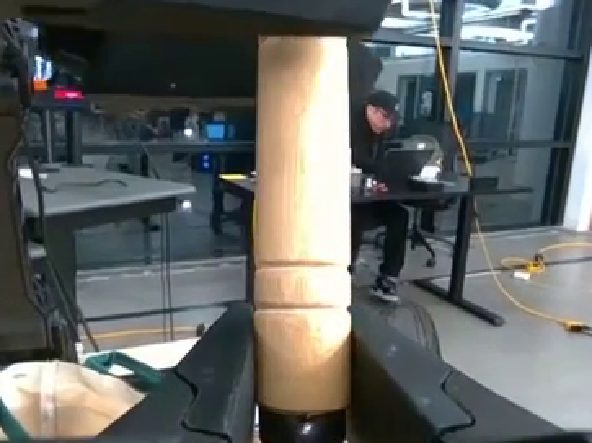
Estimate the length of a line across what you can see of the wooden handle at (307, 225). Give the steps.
Real size: about 1.6 cm
Endpoints: (255, 226), (348, 225)
Size in the image = sqrt((348 - 255)^2 + (226 - 225)^2) = 93 px
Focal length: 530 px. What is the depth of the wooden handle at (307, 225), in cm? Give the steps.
Depth = focal length * real size / size in the image = 530 * 1.6 / 93 = 9.1 cm
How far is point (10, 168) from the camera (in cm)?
43.9
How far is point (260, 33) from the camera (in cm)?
8.5
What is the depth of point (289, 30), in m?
0.083
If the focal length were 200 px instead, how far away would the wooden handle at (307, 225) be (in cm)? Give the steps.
Depth = focal length * real size / size in the image = 200 * 1.6 / 93 = 3.4 cm
